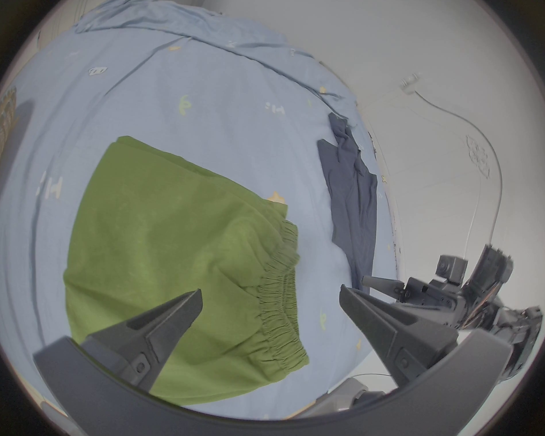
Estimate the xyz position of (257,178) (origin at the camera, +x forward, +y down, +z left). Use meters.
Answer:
(0.235, -0.064, 0.024)

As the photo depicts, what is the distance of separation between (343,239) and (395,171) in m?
0.702

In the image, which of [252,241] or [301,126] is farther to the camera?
[301,126]

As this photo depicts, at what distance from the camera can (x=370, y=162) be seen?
0.646 meters

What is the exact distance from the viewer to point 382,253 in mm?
486

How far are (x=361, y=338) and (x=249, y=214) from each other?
48.7cm

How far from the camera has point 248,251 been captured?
161 mm

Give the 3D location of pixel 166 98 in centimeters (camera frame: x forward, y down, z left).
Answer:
(16.9, -19.6, 17.2)

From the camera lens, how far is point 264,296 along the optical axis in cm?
16.5

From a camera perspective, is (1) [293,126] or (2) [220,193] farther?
(1) [293,126]

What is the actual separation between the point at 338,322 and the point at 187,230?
346mm

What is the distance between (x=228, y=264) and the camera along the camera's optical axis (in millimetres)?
158

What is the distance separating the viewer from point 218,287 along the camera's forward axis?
149 mm

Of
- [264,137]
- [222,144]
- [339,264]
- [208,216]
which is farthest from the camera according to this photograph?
[339,264]

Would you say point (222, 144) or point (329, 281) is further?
point (329, 281)

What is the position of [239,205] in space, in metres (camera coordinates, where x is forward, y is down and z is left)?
(0.161, -0.013, 0.036)

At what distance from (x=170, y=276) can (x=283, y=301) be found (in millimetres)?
135

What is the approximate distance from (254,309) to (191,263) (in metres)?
0.085

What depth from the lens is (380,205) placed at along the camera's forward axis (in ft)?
1.911

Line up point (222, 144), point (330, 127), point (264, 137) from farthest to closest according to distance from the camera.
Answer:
point (330, 127), point (264, 137), point (222, 144)

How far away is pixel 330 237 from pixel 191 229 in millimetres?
269

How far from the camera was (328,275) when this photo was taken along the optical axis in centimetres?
28.1

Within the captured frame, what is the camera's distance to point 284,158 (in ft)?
0.926
